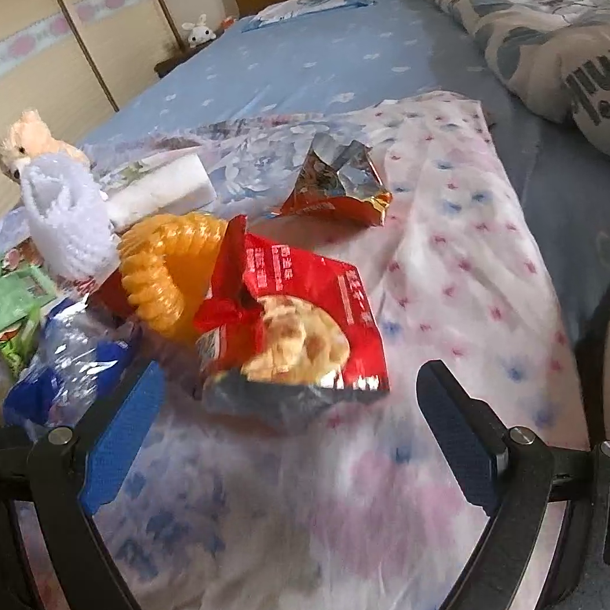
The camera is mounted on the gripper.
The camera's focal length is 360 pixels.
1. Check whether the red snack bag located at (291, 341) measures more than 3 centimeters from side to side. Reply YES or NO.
YES
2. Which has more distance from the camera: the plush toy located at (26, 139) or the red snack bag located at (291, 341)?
The plush toy is further.
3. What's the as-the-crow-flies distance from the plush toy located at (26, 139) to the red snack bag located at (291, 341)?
About 61.9 centimeters.
